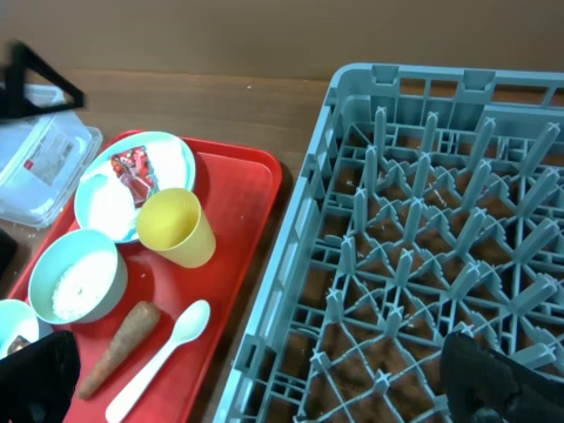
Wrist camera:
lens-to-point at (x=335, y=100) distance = 0.447 metres.
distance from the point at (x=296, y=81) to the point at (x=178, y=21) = 0.200 metres.
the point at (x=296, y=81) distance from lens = 0.595 metres.
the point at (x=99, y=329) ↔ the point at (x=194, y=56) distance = 0.437 metres.
